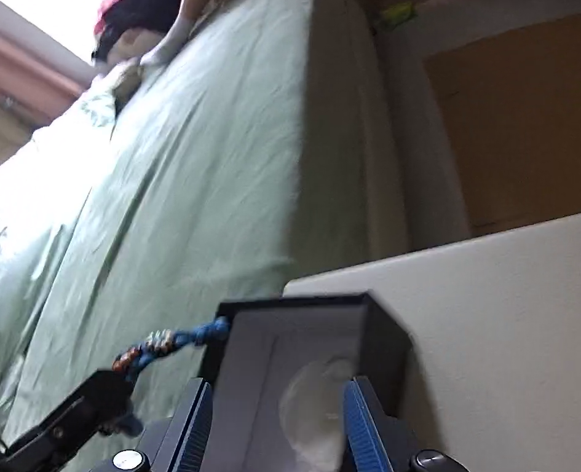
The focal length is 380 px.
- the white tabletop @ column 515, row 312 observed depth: 17 cm.
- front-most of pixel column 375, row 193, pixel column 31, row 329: Pixel column 375, row 193.
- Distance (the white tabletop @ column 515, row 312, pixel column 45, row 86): 219 cm.
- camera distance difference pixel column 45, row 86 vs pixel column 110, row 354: 121 cm.
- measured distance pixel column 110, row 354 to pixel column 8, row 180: 100 cm.
